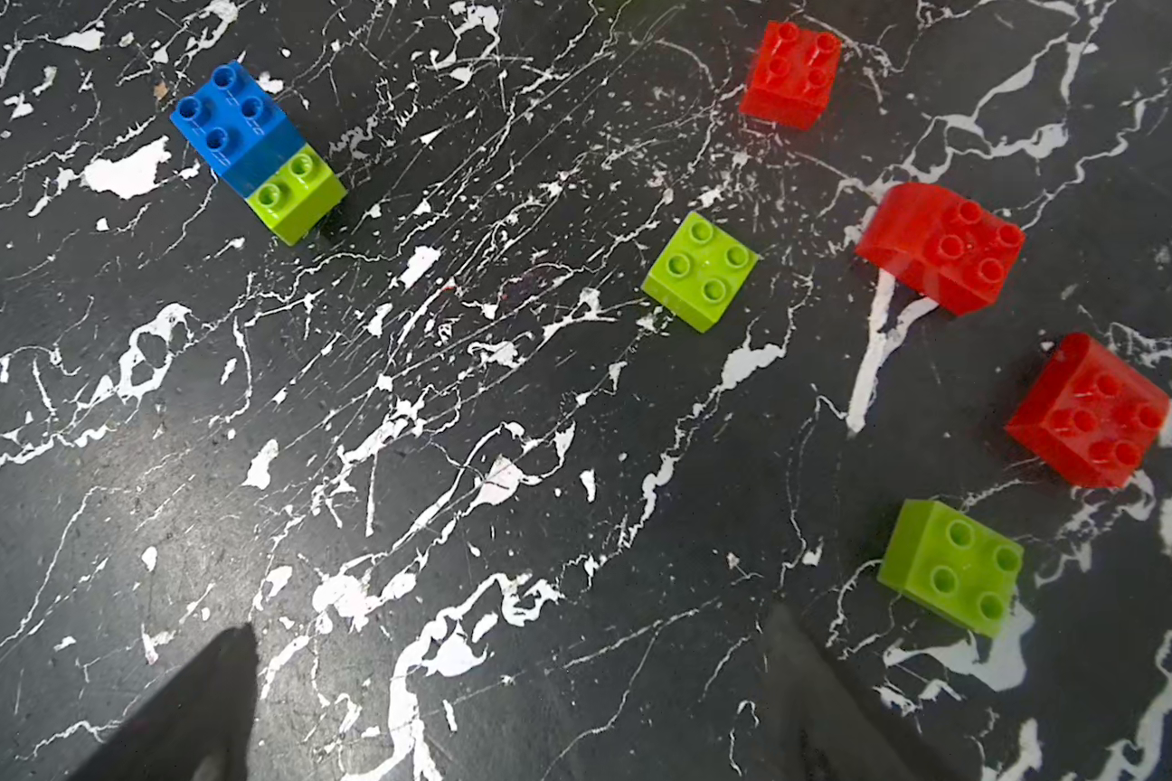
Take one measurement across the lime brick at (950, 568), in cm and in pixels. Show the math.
Physical size ≈ 3.2 cm
Edge pixels: (929, 608), (976, 521)
Size in the image = √((976 − 929)² + (608 − 521)²) = 99 px
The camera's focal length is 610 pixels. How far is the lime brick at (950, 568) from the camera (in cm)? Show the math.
Distance from the camera = focal length × physical size ÷ size in the image = 610 × 3.2 ÷ 99 = 19.7 cm
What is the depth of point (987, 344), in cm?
24.6
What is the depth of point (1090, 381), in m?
0.219
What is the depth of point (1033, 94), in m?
0.268
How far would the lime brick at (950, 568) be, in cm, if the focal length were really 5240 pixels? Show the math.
Distance from the camera = focal length × physical size ÷ size in the image = 5240 × 3.2 ÷ 99 = 169.4 cm
